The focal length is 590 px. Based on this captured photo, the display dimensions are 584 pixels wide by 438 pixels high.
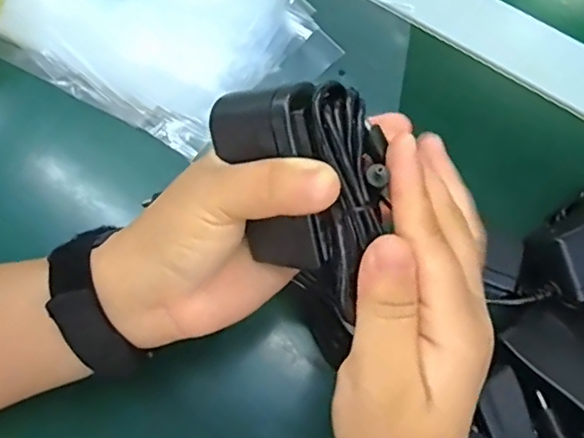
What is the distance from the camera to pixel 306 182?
209mm

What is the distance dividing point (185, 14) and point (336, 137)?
0.773 feet

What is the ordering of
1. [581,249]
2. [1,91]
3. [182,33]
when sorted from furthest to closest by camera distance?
[1,91] > [182,33] > [581,249]

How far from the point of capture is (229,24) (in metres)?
0.40

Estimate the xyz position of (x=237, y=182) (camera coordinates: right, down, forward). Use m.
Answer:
(-0.021, -0.014, 0.218)

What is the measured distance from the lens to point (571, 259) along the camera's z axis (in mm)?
321

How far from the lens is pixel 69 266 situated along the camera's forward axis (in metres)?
0.26

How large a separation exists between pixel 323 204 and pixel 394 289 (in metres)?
0.04

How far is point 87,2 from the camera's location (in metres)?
0.40

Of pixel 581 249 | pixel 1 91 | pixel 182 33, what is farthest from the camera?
pixel 1 91

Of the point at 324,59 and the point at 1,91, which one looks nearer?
the point at 324,59

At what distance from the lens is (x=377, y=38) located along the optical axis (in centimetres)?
40.7

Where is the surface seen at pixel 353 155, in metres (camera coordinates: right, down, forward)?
(0.021, -0.024, 0.212)

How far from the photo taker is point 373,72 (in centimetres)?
40.4

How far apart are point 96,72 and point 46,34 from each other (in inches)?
1.96

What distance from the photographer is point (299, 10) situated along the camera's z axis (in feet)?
1.34

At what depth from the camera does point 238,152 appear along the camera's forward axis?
0.23 m

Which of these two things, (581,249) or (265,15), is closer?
(581,249)

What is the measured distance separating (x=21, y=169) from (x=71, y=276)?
415 mm

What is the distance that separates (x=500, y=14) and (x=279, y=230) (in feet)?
0.85

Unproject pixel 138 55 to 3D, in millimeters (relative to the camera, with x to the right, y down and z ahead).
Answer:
(-108, -115, 398)

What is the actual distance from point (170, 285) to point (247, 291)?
0.04 m
